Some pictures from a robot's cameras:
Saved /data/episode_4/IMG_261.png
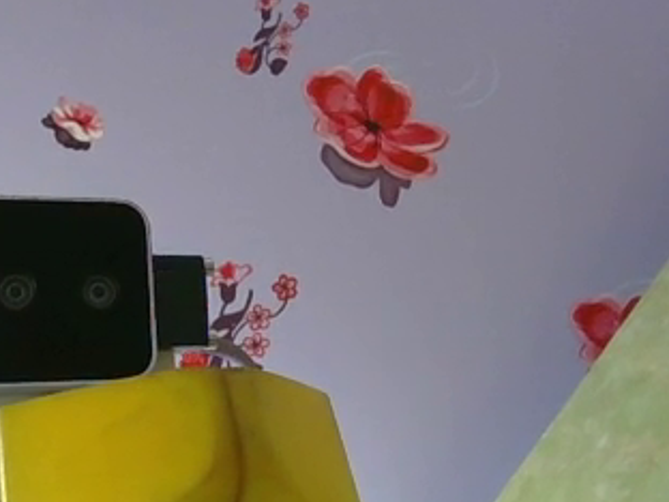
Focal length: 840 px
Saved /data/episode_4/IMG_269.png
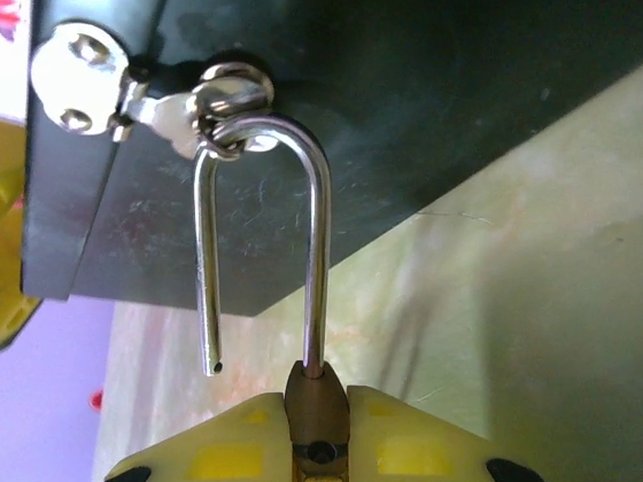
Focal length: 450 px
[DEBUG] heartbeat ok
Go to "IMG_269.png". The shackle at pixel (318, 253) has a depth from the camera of 8.2 centimetres.
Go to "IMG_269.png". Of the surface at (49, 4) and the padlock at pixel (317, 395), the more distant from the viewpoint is the padlock at pixel (317, 395).
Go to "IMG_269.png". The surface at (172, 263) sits 13.8 centimetres from the camera.
